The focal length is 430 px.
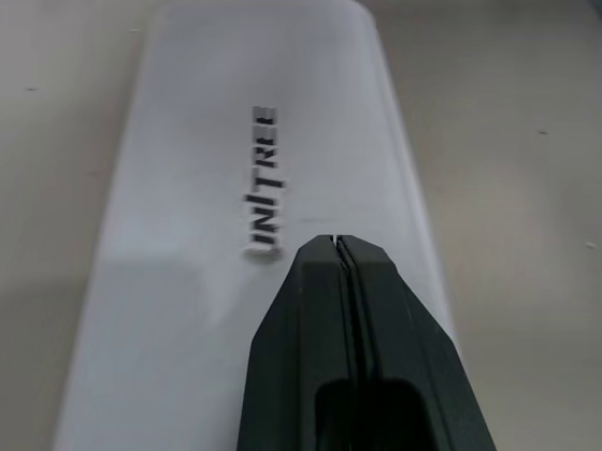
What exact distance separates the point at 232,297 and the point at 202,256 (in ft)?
0.05

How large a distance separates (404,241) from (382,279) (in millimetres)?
42

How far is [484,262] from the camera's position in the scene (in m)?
0.12

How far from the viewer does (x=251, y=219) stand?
108 millimetres

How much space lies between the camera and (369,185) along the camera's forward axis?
0.12 m

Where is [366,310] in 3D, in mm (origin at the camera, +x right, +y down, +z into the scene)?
(10, 13, 66)

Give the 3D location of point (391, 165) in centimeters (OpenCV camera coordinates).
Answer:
(2.6, -1.7, 12.1)

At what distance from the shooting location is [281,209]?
11.0 centimetres

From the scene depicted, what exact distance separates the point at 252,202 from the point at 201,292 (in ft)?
0.09

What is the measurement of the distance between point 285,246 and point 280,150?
0.102 ft

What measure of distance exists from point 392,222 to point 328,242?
2.8 cm

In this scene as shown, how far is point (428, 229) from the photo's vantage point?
0.11 meters

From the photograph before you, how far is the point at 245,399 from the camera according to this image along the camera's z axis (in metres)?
0.06

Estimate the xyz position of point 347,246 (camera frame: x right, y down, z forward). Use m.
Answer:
(0.010, 0.004, 0.091)

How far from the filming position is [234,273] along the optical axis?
0.331 feet

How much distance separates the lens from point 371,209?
0.12 meters

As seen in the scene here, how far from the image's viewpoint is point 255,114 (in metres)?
0.13

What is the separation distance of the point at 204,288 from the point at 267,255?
0.02 m
